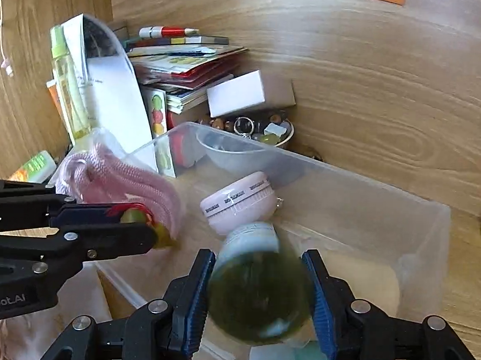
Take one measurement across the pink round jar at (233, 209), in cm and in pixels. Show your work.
Physical size ≈ 5.7 cm
Edge pixels: (207, 222), (273, 190)
Size in the image = sqrt((273 - 207)^2 + (222 - 190)^2) = 73 px
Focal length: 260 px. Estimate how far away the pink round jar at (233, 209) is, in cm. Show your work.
Distance = focal length * physical size / size in the image = 260 * 5.7 / 73 = 20.3 cm
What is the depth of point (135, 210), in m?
0.142
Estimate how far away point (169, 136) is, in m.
0.246
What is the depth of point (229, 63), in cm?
28.1
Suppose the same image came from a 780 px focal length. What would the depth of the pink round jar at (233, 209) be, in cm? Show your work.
Distance = focal length * physical size / size in the image = 780 * 5.7 / 73 = 60.9 cm
